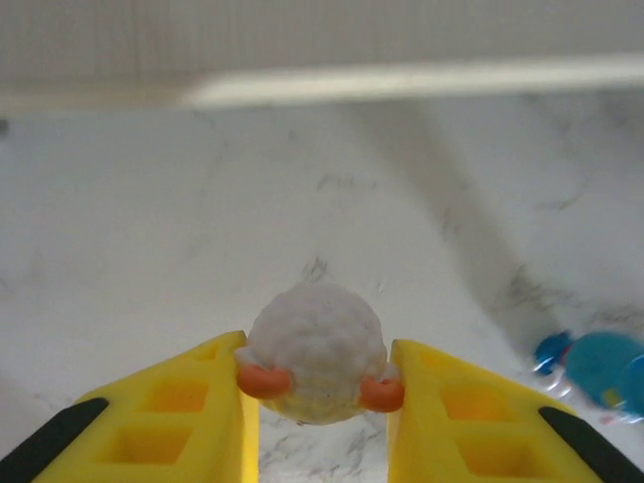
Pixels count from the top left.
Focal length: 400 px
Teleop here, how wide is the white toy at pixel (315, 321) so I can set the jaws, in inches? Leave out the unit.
1.2
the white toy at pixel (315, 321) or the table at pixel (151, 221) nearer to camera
white toy
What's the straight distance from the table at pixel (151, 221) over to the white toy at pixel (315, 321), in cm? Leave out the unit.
10.2
